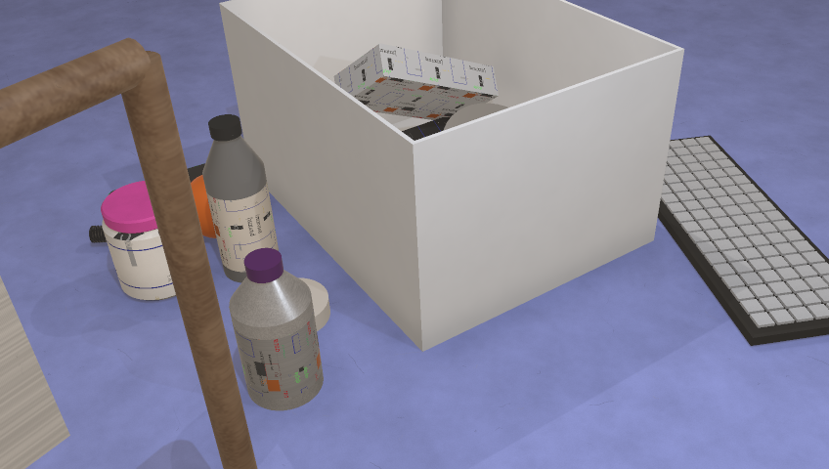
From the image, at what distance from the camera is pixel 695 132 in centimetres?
107.6

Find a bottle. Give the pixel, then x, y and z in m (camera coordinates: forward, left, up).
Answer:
(276,333), at (0.657, 0.111, -0.080)

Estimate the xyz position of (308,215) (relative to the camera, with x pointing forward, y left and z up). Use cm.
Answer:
(90.3, 11.7, 2.1)

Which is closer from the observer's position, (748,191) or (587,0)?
(748,191)

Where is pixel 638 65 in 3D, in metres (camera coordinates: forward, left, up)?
(0.734, -0.202, 0.152)

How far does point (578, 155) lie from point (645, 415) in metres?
0.24

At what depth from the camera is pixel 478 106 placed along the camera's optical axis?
0.91 m

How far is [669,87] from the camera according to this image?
77.3 cm

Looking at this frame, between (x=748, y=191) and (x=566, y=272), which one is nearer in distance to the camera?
(x=566, y=272)

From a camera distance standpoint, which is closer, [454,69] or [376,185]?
[376,185]

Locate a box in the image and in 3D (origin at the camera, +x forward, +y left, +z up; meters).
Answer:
(416,82), at (0.893, -0.003, 0.166)

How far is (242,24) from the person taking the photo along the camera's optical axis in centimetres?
86.9

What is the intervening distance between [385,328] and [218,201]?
205mm

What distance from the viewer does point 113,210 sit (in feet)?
2.60

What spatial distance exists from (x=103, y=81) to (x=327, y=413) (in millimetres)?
429

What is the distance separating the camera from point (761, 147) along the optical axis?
40.89 inches

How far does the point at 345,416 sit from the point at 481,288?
17.3 centimetres

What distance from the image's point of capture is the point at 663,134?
80.4cm

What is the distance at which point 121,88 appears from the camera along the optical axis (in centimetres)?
34.5
